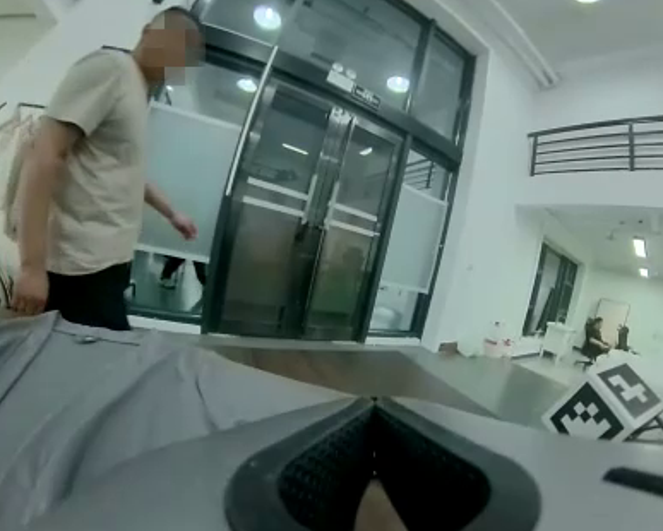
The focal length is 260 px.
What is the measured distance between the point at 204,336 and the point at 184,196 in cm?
122.6

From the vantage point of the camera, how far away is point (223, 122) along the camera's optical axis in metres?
2.096

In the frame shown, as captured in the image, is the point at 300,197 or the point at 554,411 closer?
the point at 554,411

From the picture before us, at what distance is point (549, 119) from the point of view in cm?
294.8

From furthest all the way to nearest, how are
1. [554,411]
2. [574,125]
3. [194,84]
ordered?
1. [574,125]
2. [194,84]
3. [554,411]

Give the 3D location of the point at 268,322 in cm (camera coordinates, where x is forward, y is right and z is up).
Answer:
(253.3, -63.2, -56.4)

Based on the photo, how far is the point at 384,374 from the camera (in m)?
2.208

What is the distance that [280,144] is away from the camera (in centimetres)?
228.9

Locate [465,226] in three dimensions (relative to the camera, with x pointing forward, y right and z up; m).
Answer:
(2.891, 1.622, 0.482)

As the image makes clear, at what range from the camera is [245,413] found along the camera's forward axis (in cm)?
30.5

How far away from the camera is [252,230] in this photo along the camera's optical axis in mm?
2334

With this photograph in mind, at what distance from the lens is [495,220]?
3.113 meters

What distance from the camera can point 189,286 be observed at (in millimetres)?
2259

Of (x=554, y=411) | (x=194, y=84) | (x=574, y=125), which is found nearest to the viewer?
(x=554, y=411)

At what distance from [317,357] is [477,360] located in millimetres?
2140

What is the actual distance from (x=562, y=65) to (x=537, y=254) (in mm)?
3295

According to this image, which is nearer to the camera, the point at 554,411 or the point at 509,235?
the point at 554,411

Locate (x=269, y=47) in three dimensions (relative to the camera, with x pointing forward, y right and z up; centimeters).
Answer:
(201.0, -63.3, 202.3)

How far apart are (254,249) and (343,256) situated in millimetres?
893

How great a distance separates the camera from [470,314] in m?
3.160

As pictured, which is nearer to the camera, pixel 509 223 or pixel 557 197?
pixel 557 197

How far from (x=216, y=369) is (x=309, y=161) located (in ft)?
7.633

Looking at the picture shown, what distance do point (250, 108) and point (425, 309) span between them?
2992 mm
